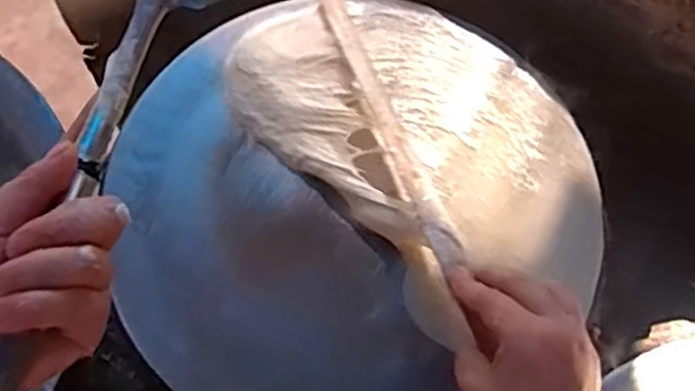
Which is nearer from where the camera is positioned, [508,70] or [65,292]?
[65,292]

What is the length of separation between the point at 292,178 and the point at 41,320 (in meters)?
0.273

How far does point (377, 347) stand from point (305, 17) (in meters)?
0.278

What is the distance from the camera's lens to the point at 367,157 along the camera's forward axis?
0.574m

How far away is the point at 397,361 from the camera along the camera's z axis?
52.5cm

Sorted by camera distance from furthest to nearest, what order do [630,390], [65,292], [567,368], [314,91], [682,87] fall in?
[682,87], [314,91], [630,390], [567,368], [65,292]

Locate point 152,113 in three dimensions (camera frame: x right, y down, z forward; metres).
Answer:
(-0.159, -0.068, 0.608)

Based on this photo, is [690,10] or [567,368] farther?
[690,10]

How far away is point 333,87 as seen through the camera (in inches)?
23.03

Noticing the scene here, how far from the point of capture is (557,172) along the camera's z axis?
0.596 meters

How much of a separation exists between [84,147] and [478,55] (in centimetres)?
37.4

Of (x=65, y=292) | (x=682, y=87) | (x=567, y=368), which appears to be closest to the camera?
(x=65, y=292)

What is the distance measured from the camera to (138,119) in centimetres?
60.6

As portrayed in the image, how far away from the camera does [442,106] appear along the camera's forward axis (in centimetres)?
61.4

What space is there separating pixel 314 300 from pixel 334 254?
3.8 cm

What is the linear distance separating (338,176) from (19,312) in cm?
28.3

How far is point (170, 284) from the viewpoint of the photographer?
54.8 centimetres

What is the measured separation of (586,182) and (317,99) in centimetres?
22.8

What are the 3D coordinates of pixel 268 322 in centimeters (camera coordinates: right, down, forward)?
(-5.5, 8.9, 53.5)

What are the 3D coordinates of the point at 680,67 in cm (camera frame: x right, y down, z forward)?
(32.6, -12.5, 70.6)

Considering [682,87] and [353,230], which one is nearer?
[353,230]

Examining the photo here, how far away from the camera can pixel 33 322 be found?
1.076 ft

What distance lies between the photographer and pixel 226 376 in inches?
20.67
